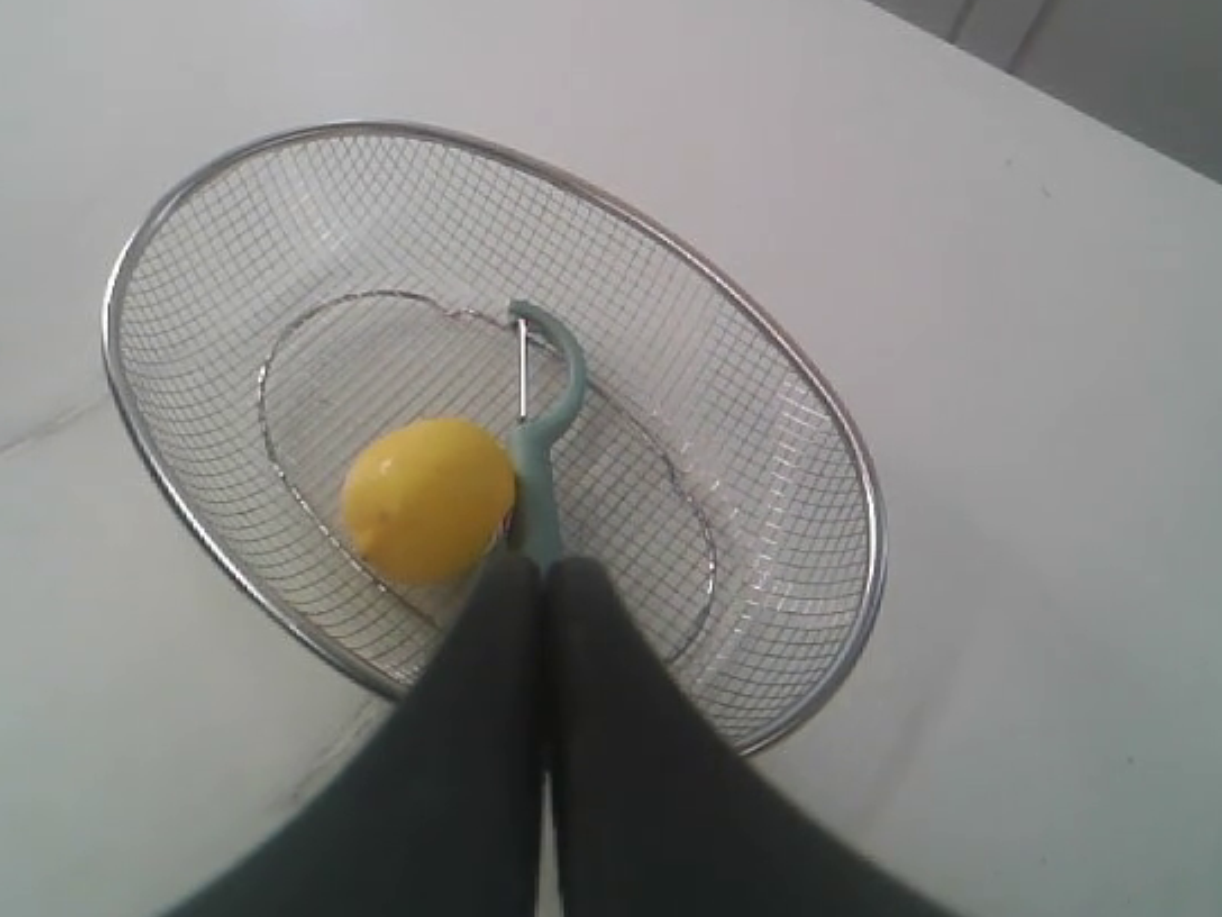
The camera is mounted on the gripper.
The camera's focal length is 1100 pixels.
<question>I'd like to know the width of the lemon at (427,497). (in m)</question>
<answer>0.062 m</answer>
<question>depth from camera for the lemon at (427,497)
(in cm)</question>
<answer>38.9 cm</answer>
